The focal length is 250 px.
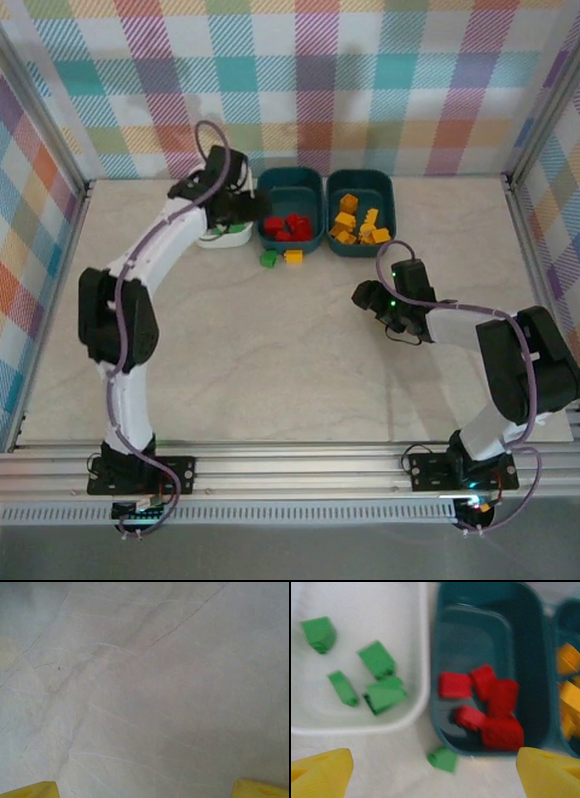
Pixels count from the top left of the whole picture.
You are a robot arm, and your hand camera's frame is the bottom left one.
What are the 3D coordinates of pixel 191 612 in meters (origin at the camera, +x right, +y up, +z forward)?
(0.019, 0.032, 0.102)

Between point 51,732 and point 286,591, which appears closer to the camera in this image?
point 286,591

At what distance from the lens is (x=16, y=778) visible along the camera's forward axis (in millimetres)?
184

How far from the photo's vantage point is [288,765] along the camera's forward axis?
0.08 metres

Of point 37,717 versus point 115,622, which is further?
point 37,717

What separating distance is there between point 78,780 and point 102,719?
44 millimetres

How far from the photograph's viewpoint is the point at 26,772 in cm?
17.7

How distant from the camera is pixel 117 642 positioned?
125 millimetres

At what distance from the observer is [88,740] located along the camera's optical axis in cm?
13.8

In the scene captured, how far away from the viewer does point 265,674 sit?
0.09 metres

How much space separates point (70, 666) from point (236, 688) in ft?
0.32

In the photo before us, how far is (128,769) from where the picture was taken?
0.12m

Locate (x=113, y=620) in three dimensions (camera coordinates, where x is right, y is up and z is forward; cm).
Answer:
(-1.6, 3.5, 12.7)

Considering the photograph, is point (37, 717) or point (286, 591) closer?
point (286, 591)

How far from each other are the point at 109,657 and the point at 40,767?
9.6cm

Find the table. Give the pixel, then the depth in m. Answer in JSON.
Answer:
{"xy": [162, 676], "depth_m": 0.110}

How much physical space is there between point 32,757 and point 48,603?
4.20 inches

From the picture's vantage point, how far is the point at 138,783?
0.12 metres
